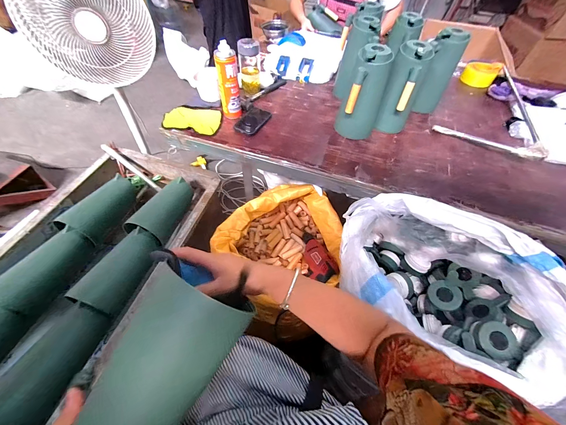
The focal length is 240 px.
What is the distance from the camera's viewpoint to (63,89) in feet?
6.67

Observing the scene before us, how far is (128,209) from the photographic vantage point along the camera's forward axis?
3.099ft

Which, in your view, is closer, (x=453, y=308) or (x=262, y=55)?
(x=453, y=308)

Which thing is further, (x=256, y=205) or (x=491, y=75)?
(x=491, y=75)

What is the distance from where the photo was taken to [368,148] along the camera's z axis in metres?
0.80

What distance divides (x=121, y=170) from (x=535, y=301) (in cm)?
128.4

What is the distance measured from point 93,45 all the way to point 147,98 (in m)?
1.37

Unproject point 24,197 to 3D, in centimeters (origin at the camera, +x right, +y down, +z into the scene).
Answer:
(-149.8, -8.8, 138.2)

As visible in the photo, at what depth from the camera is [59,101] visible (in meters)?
1.99

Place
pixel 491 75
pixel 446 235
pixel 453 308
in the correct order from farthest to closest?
pixel 491 75 → pixel 446 235 → pixel 453 308

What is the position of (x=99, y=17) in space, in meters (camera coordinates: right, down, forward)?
(-0.565, -0.602, 0.737)

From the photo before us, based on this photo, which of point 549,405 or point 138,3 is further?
point 138,3

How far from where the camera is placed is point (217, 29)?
1.36 metres

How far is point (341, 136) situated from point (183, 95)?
6.441ft

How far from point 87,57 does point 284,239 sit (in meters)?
0.91

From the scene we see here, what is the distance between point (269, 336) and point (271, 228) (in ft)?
1.29

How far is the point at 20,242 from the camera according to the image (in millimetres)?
727

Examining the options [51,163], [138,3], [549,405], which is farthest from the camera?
[51,163]

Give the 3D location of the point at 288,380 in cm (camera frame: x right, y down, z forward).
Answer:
(1.1, 33.3, 47.4)

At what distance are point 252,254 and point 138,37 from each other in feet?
2.74

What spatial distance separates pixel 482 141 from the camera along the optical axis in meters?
0.82

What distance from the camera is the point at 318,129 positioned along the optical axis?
33.40 inches

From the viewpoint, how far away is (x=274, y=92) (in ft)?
3.23
